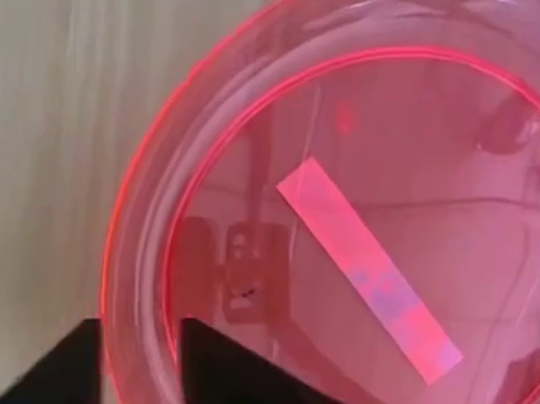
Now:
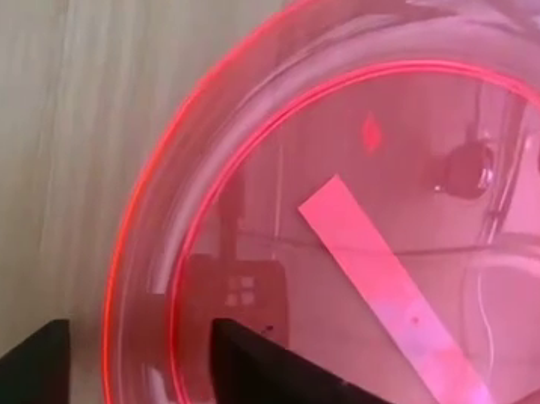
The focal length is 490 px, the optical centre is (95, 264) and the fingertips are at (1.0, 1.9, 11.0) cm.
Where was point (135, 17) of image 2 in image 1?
[128, 25]
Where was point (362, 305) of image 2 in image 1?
[336, 269]
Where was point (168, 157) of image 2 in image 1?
[158, 147]
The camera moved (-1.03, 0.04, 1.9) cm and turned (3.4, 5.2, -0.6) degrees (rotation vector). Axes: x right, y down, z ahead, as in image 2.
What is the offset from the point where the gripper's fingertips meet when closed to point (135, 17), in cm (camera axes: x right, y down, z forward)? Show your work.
In image 1: (128, 25)
Lens distortion: small
With the camera's turn undone = (128, 25) rotated by (-3.4, -5.2, 0.6) degrees = (85, 61)
Parallax in x = 85 − 135 = -50 px
Pixels from centre = 85 − 95 = -10 px
Depth = (focal length × move right − pixels from centre × move ahead) ÷ parallax = (490 × (-1.03) − (-10) × 1.9) ÷ (-50) = (-504.7 − (-19)) ÷ (-50) = -485.7 ÷ (-50) = 9.7 cm
Right of the camera = (x − centre x) × depth ÷ focal length = (135 − 95) × 9.7 ÷ 490 = 0.8 cm
Down from the camera = (y − centre y) × depth ÷ focal length = (17 − 264) × 9.7 ÷ 490 = -4.9 cm
From the fingertips = (right, down, depth) − fingertips = (0.8, -4.9, 9.7) − (1.0, 1.9, 11.0) = (-0.2, -6.8, -1.3) cm
Would closing now pinch that exact spot? no
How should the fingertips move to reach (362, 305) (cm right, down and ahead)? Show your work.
In image 1: (336, 269)
Lens distortion: small
With the camera's turn undone = (336, 269) rotated by (-3.4, -5.2, 0.6) degrees = (283, 300)
Parallax in x = 283 − 362 = -79 px
Pixels from centre = 283 − 95 = 188 px
Depth = (focal length × move right − pixels from centre × move ahead) ÷ parallax = (490 × (-1.03) − 188 × 1.9) ÷ (-79) = (-504.7 − 357.2) ÷ (-79) = -861.9 ÷ (-79) = 10.9 cm
Right of the camera = (x − centre x) × depth ÷ focal length = (362 − 95) × 10.9 ÷ 490 = 5.9 cm
Down from the camera = (y − centre y) × depth ÷ focal length = (305 − 264) × 10.9 ÷ 490 = 0.9 cm
From the fingertips = (right, down, depth) − fingertips = (5.9, 0.9, 10.9) − (1.0, 1.9, 11.0) = (4.9, -1.0, -0.1) cm
Would closing now pinch that exact spot? maybe
